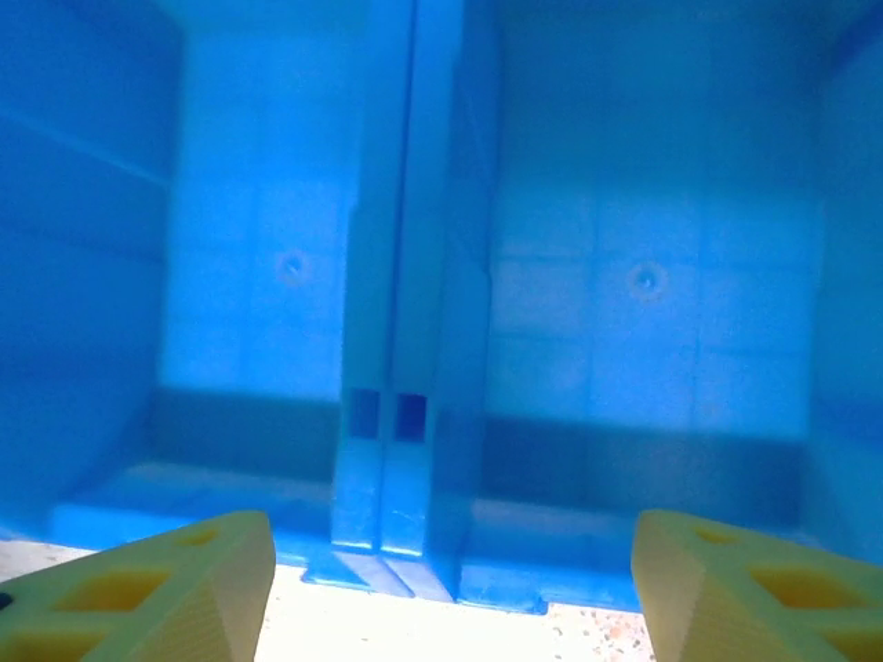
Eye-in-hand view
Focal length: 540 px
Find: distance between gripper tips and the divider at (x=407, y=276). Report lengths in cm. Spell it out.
six centimetres
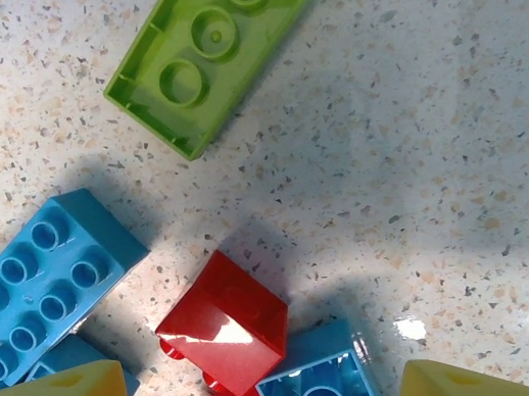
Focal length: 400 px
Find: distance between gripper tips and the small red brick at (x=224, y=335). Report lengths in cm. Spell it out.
two centimetres
